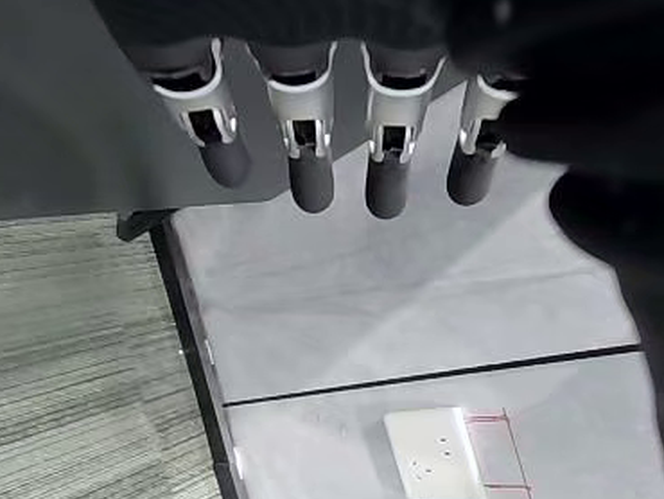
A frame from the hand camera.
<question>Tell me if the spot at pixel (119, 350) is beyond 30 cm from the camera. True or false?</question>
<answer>true</answer>
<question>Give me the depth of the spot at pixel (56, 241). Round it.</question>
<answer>approx. 69 cm</answer>
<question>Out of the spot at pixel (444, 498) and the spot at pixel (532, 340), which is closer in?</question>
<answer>the spot at pixel (532, 340)</answer>
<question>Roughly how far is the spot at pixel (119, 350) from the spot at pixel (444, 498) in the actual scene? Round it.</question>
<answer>approx. 43 cm</answer>
